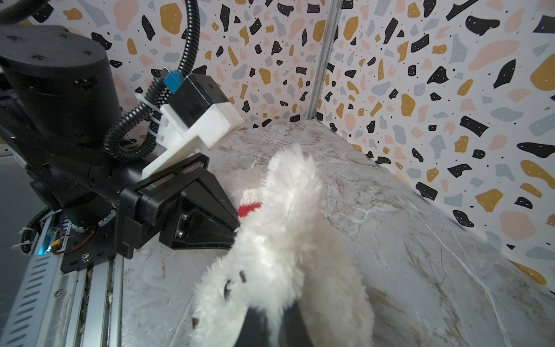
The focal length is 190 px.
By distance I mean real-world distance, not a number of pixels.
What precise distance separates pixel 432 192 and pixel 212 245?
0.64 m

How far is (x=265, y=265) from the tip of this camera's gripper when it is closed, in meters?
0.02

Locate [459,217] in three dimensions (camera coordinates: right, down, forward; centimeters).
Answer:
(49.5, 11.5, 51.8)

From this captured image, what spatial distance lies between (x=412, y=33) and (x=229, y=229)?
0.68 m

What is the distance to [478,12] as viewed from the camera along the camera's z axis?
422mm

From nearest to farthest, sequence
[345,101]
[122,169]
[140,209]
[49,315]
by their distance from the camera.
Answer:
[140,209] < [122,169] < [49,315] < [345,101]

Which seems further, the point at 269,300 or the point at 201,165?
the point at 201,165

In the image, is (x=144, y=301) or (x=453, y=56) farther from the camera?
(x=453, y=56)

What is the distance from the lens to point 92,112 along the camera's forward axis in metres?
0.15

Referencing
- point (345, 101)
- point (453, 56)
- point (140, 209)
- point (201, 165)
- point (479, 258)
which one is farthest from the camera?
point (345, 101)

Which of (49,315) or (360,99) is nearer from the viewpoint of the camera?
(49,315)

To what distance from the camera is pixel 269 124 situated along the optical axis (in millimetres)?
852

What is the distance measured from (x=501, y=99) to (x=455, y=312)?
0.42 m

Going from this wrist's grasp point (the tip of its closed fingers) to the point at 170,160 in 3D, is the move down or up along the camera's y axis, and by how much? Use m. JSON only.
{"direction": "up", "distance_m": 0.059}

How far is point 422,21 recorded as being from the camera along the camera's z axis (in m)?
0.51

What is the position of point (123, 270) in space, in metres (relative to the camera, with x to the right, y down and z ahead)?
(-0.252, 0.157, 0.328)

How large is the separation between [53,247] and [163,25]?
0.53 meters

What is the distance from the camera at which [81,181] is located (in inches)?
6.98

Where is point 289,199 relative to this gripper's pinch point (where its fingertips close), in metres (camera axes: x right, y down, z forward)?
(0.009, -0.038, 0.000)

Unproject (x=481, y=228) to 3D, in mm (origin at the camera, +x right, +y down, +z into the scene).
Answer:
(518, 133, 484)

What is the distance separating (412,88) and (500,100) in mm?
182

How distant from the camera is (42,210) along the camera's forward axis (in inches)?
14.78

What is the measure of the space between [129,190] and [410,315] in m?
0.43

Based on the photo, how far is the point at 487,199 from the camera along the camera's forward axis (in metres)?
0.47

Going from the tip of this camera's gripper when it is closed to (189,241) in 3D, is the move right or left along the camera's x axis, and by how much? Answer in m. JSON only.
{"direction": "left", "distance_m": 0.078}

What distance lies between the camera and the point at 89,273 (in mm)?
320

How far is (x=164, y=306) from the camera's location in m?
0.29
